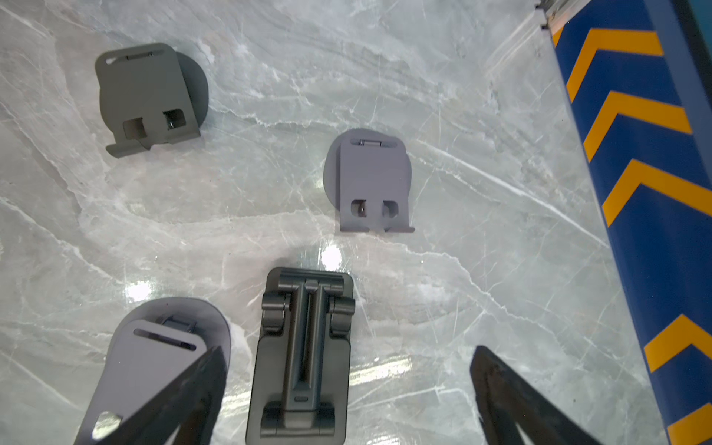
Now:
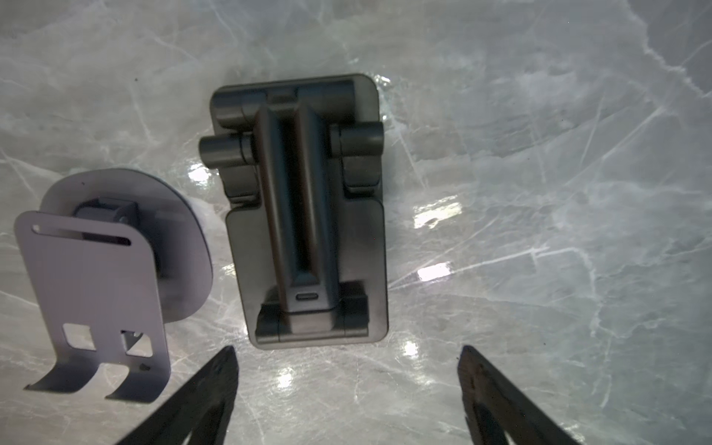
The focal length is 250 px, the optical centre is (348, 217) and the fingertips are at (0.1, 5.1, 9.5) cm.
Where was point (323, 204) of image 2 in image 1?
[319, 339]
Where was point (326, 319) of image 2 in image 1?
[309, 418]
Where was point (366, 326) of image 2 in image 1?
[333, 428]
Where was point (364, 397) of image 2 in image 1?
out of view
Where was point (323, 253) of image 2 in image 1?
[316, 369]
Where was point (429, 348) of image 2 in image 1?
out of view
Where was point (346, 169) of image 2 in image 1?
[333, 320]
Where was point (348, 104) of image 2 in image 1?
[341, 290]
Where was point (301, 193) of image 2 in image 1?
[309, 331]
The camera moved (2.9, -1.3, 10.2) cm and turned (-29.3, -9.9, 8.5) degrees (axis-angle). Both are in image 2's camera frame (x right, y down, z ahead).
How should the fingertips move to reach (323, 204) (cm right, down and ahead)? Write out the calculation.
Same point in image 1: (319, 339)
Lens distortion: small
Without the rotation = (319, 339) rotated by (29.3, 9.9, -8.5) degrees = (371, 202)
Disparity in x = 371 - 323 = 48 px
Pixels from centre = 371 - 348 = 23 px
Depth = (focal length * move right - pixels from centre * move ahead) / disparity = (250 * 2.9 - 23 * 10.2) / 48 = (725 - 234.6) / 48 = 490.4 / 48 = 10.2 cm
Right of the camera = (x - centre x) * depth / focal length = (323 - 348) * 10.2 / 250 = -1.0 cm
Down from the camera = (y - centre y) * depth / focal length = (204 - 217) * 10.2 / 250 = -0.5 cm
From the fingertips = (right, down, depth) - fingertips = (-1.0, -0.5, 10.2) - (0.1, 5.1, 9.5) = (-1.1, -5.6, 0.7) cm
Is that point where the fingertips would close? no
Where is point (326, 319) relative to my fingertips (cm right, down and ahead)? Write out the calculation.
Same point in image 1: (309, 418)
Lens distortion: small, but non-square pixels can throw off triangulation
Depth ≈ 11.2 cm
Right of the camera ≈ -1.0 cm
Down from the camera ≈ 4.3 cm
From the fingertips = (right, down, depth) - fingertips = (-1.0, 4.3, 11.2) - (0.1, 5.1, 9.5) = (-1.1, -0.8, 1.7) cm
Is that point where the fingertips would close? no
